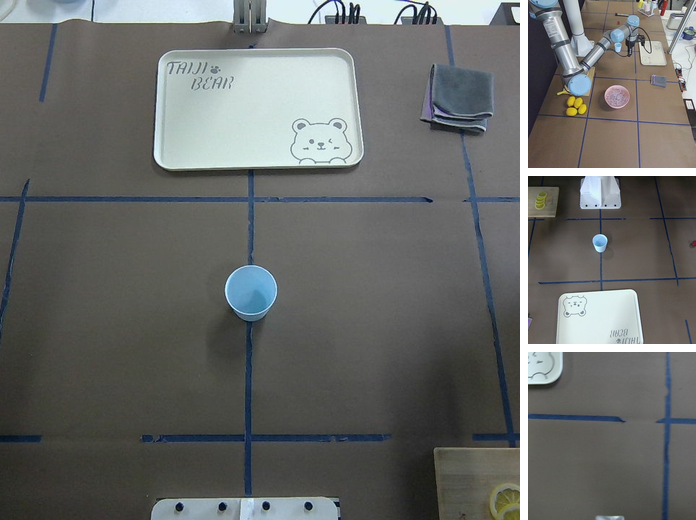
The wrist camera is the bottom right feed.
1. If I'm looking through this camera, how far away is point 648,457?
40.8 centimetres
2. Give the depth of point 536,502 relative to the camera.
41.8 centimetres
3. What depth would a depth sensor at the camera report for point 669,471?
40.7 centimetres
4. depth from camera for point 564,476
41.5 centimetres
